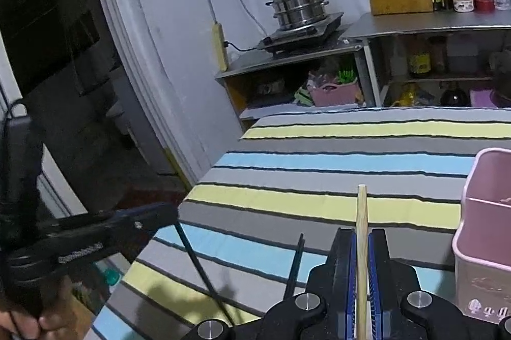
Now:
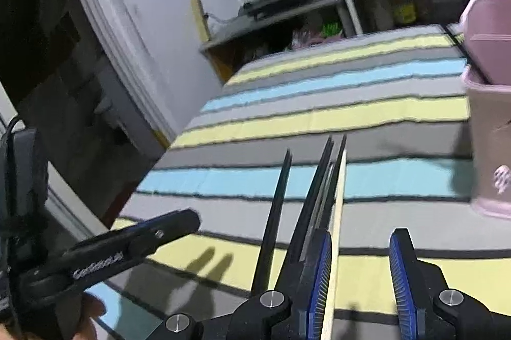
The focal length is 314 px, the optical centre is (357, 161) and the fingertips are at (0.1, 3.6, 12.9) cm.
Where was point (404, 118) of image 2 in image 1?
[406, 222]
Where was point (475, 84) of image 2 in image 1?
[463, 251]
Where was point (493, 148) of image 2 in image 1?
[471, 289]
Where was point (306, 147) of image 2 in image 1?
[317, 233]
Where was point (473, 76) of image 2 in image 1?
[465, 236]
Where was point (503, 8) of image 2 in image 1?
[504, 164]
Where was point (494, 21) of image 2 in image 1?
[494, 177]
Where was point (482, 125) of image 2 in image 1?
[464, 276]
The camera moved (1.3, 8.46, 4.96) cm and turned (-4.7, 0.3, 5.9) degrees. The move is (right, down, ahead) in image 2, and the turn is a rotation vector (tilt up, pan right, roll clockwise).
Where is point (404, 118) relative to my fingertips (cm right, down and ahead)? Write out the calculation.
In image 1: (406, 222)
Lens distortion: small
Corrected for the turn = (406, 222) rotated by (4.7, -0.3, -5.9) degrees = (408, 190)
Shift in y = 190 − 118 = 72 px
Pixels from centre = 190 − 161 = 29 px
Depth = (focal length × move down − pixels from centre × move ahead) ÷ shift = (314 × 8.46 − 29 × 4.96) ÷ 72 = (2656.44 − 143.84) ÷ 72 = 2512.6 ÷ 72 = 34.9 cm
Right of the camera = (x − centre x) × depth ÷ focal length = (404 − 357) × 34.9 ÷ 314 = 5.2 cm
Down from the camera = (y − centre y) × depth ÷ focal length = (118 − 161) × 34.9 ÷ 314 = -4.8 cm
From the fingertips = (right, down, depth) − fingertips = (5.2, -4.8, 34.9) − (0.1, 3.6, 12.9) = (5.1, -8.4, 22.0) cm
Between the fingers? no
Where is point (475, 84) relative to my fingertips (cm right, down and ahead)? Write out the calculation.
In image 1: (463, 251)
Lens distortion: too large to triangulate
Depth ≈ 16.7 cm
Right of the camera ≈ 6.7 cm
Down from the camera ≈ -4.4 cm
From the fingertips = (right, down, depth) − fingertips = (6.7, -4.4, 16.7) − (0.1, 3.6, 12.9) = (6.6, -8.0, 3.8) cm
Between the fingers? no
